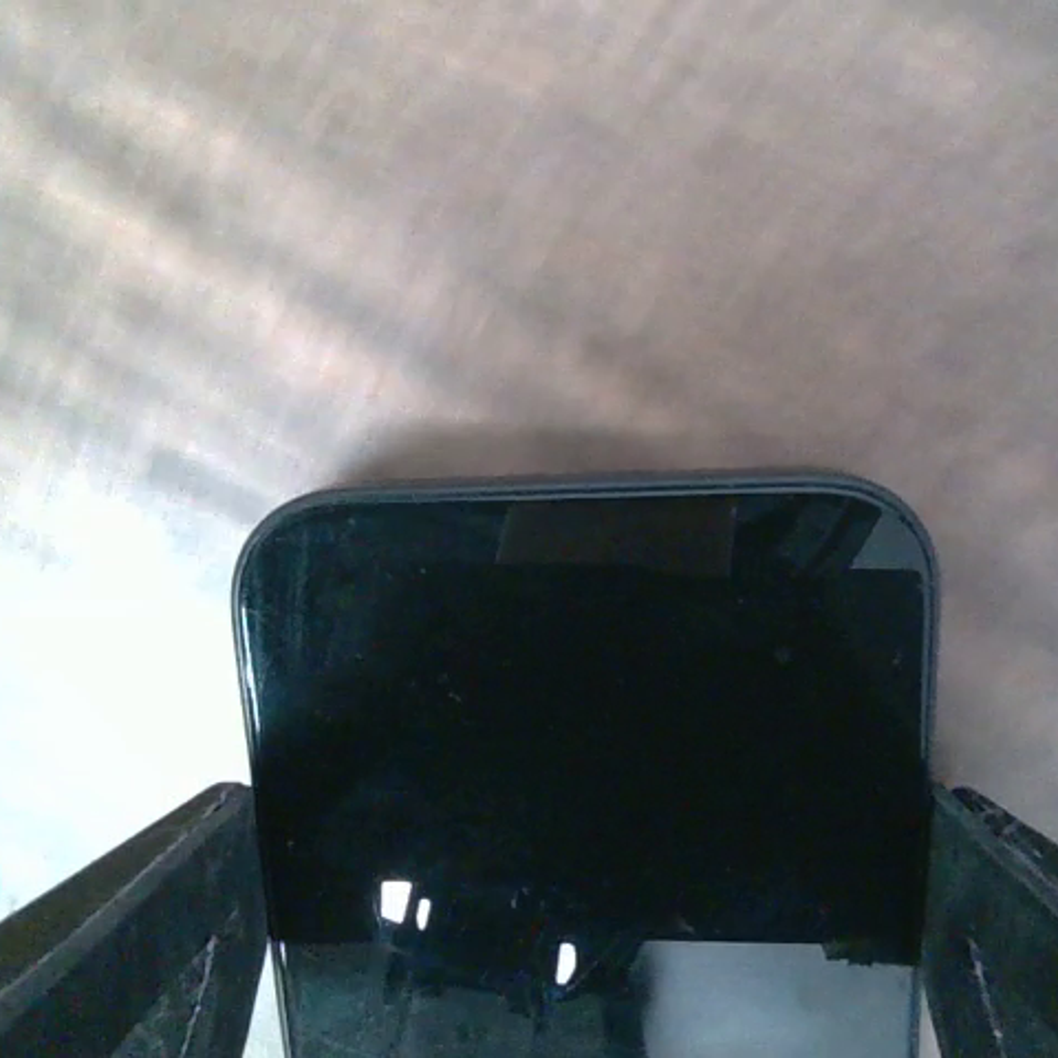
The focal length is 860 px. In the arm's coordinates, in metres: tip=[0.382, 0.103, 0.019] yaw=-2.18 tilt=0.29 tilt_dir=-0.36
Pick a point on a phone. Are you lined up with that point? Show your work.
Phone: pixel (591, 787)
Going straight down, the gripper lands at: (594, 839)
Offset right in the picture ~ 0.000 m
Offset up in the picture ~ 0.009 m
Picture right, in the arm's axes = (cos(yaw), sin(yaw)) = (cos(-2.18), sin(-2.18)) = (-0.572, -0.820)
Picture up, in the arm's axes = (-sin(yaw), cos(yaw)) = (0.820, -0.572)
Move = offset right * picture right + offset up * picture up = 0.000 * (-0.572, -0.820) + 0.009 * (0.820, -0.572) = (0.007, -0.005) m
Target = tip + move = (0.382, 0.103) + (0.007, -0.005) = (0.389, 0.098) m
Distance to move = sqrt(0.007**2 + (-0.005)**2) = 0.009 m
Lined up (within 0.02 m)? 0.009 < 0.02, so yes
